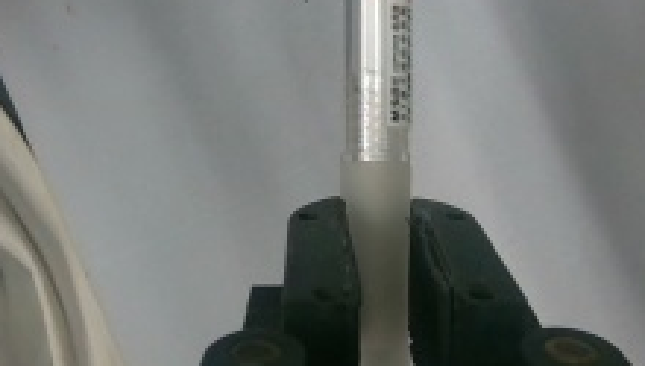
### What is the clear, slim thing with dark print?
A pen

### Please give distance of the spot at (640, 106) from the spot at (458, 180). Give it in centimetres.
5.1 centimetres

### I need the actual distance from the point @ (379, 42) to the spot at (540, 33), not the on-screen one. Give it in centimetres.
10.3 centimetres

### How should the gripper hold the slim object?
Gently, by its frosted section

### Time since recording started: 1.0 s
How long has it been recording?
It has been recording for 1.0 s.

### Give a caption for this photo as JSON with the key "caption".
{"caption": "A clear pen with a frosted grip between dark gripper jaws"}

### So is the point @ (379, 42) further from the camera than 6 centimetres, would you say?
yes

